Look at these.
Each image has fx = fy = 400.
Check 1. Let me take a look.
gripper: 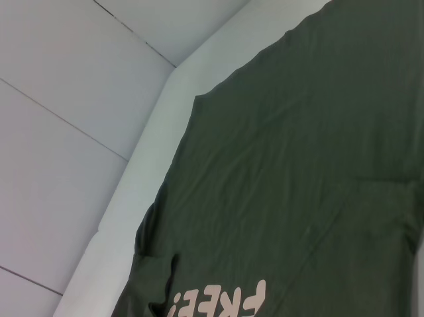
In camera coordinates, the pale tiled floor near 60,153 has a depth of 1023 mm.
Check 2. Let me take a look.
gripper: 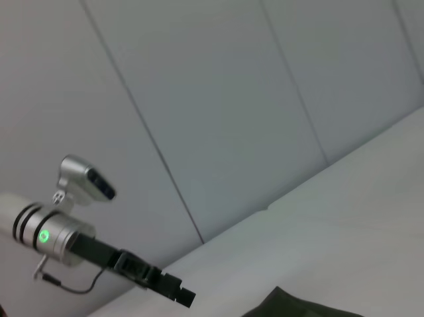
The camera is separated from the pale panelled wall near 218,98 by 914 mm.
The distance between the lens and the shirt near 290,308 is 498 mm.
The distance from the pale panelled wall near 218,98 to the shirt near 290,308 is 534 mm.
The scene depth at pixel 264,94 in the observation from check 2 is 960 mm.
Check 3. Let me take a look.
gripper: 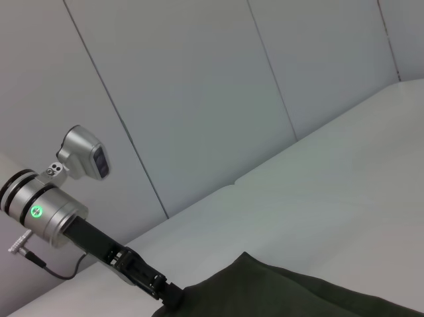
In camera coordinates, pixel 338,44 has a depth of 1053 mm.
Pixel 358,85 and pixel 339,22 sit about 176 mm from each other.
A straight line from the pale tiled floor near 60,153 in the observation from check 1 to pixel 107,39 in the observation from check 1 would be 388 mm long.
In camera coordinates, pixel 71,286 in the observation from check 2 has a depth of 800 mm.
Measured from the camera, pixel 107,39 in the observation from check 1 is 1198 mm away.
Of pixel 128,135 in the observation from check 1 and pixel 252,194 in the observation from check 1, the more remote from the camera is pixel 128,135 in the observation from check 1.
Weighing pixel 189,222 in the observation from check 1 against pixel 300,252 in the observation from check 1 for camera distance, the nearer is pixel 300,252 in the observation from check 1.
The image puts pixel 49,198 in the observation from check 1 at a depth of 973 mm.
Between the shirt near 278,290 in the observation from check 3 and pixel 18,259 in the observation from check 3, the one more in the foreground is the shirt near 278,290 in the observation from check 3.
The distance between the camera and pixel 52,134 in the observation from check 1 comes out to 1024 mm.
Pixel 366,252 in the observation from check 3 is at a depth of 461 mm.
